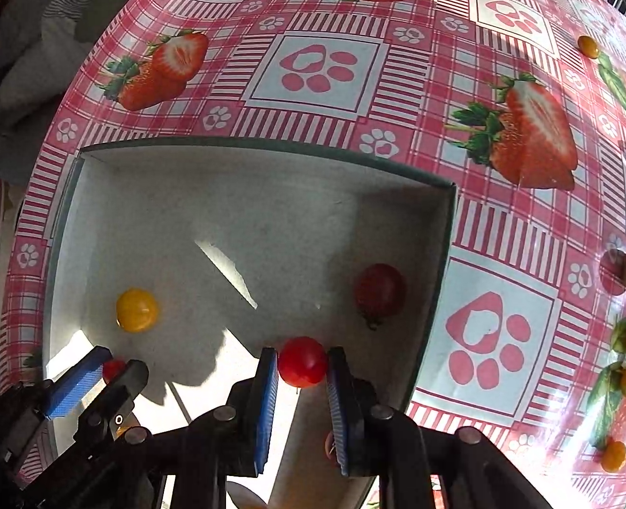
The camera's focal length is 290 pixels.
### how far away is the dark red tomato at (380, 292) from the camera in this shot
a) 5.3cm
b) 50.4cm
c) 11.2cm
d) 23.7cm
c)

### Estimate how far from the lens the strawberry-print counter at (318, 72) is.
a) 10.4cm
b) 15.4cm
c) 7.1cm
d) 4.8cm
b)

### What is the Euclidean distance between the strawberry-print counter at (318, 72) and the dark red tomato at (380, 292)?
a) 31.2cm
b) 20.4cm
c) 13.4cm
c)

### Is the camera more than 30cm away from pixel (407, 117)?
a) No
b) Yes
a)

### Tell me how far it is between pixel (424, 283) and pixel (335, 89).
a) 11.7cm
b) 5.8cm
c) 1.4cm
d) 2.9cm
a)

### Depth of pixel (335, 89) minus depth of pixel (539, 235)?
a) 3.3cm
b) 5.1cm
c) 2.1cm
a)

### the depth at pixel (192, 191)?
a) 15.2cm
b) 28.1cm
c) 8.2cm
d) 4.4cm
a)

